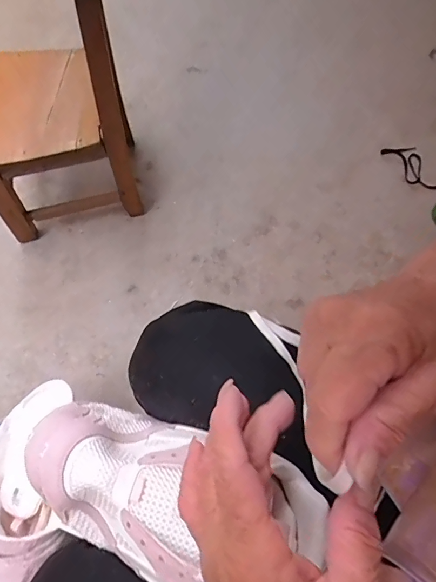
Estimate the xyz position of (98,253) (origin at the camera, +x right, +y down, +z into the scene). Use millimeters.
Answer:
(-255, -81, 863)

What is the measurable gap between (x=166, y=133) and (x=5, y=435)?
2.270 ft

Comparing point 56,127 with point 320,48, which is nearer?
point 56,127

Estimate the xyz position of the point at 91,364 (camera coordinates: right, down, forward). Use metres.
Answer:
(-0.240, 0.137, 0.780)

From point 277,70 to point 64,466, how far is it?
3.843 feet

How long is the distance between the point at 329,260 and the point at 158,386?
619 millimetres

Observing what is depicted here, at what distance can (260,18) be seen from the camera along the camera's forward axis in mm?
1160

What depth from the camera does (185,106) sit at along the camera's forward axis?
988mm

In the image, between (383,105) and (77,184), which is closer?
(77,184)

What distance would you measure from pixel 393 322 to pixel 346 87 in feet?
3.541

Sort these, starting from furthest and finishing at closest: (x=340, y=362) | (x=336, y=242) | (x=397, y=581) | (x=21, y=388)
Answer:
(x=336, y=242) > (x=21, y=388) > (x=397, y=581) > (x=340, y=362)

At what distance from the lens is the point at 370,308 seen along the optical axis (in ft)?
0.560

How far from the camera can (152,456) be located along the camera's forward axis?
0.323 meters

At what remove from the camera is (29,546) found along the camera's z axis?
20.04 inches

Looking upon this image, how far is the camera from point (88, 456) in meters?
0.316

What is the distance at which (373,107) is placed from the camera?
3.494 feet

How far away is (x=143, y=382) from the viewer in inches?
14.77

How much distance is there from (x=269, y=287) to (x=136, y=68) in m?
0.637

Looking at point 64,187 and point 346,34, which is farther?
point 346,34

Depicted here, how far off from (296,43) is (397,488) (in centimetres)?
114.8

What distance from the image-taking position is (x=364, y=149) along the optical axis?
3.394ft

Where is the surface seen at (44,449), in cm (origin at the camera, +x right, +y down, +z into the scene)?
(-13.9, 12.5, 33.3)

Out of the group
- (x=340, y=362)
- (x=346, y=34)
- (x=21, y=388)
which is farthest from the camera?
(x=346, y=34)
